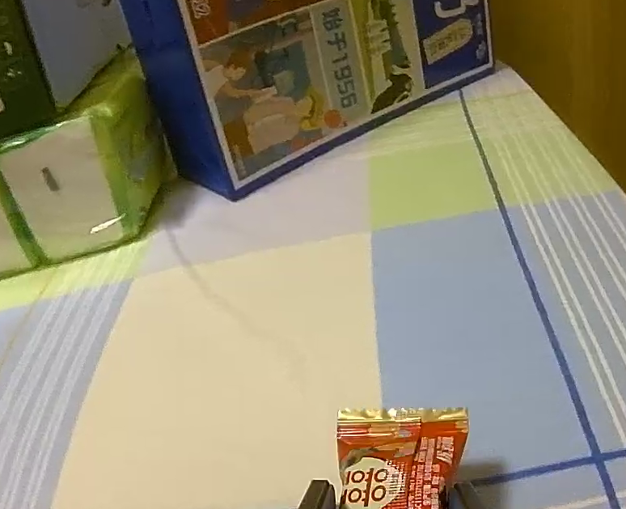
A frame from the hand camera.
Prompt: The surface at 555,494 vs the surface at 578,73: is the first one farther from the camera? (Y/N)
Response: N

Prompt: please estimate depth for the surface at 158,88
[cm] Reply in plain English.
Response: Looks like 42 centimeters.

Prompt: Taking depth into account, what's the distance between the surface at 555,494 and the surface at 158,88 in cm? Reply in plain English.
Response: Looks like 37 centimeters.

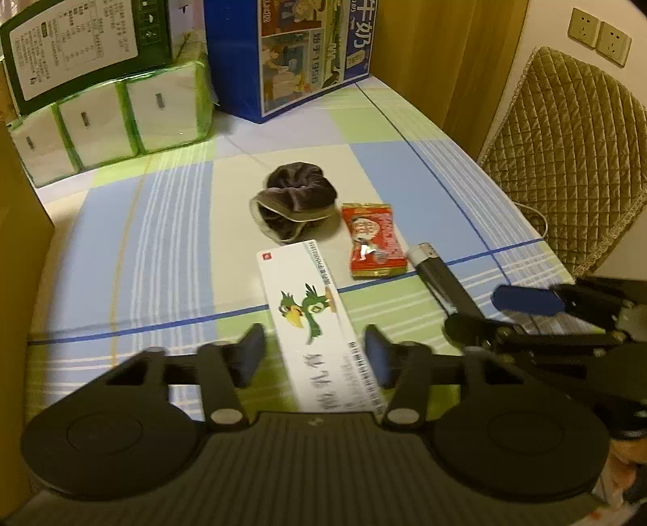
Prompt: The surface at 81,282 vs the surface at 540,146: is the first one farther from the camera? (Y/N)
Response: N

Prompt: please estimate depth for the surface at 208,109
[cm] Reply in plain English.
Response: Looks like 29 centimeters.

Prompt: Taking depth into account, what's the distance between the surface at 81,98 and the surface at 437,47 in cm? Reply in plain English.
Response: Looks like 67 centimeters.

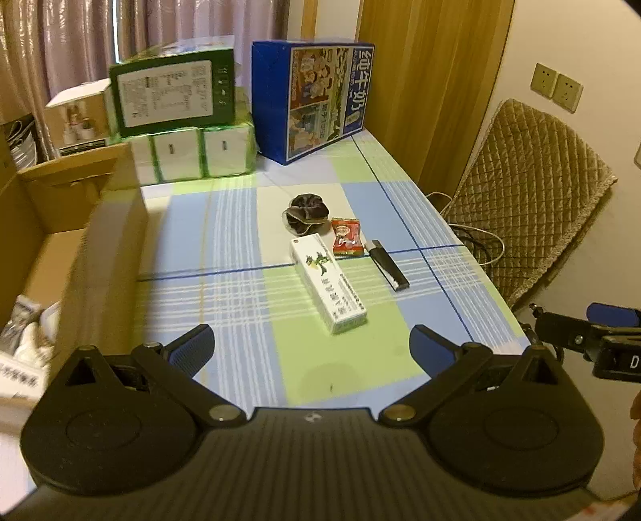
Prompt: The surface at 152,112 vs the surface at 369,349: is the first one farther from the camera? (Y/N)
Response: Y

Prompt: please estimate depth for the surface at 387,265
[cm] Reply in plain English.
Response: Looks like 39 centimeters.

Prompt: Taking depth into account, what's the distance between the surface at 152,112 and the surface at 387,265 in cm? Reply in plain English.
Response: Looks like 43 centimeters.

